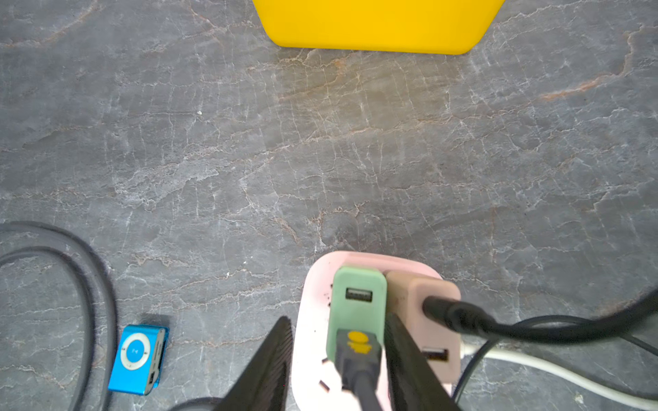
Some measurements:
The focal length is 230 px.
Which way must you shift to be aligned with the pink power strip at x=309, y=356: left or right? Left.
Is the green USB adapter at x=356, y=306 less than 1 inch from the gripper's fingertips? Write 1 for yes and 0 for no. 1
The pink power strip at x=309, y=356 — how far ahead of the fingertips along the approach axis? 0.9 inches.
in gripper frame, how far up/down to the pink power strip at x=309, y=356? 2.1 inches down.
